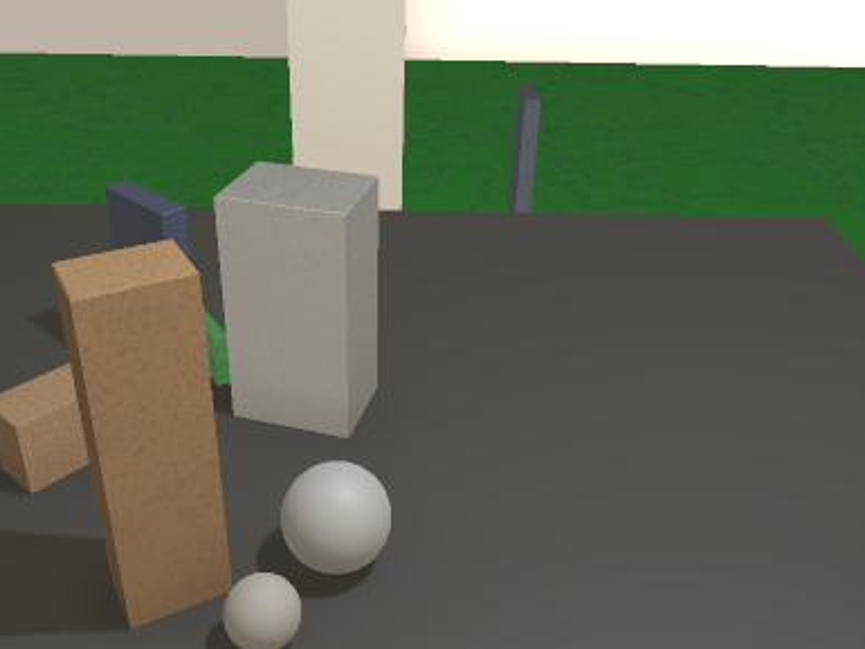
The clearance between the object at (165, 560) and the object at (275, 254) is 0.13 m.
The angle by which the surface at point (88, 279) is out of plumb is 90°.
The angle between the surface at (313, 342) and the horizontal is 90°.
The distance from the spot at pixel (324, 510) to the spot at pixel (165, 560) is 0.09 m.
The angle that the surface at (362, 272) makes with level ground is 90°.
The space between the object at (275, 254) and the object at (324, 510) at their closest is 0.09 m.
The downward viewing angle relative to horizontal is 31°.
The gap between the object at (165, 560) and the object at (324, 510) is 0.03 m.
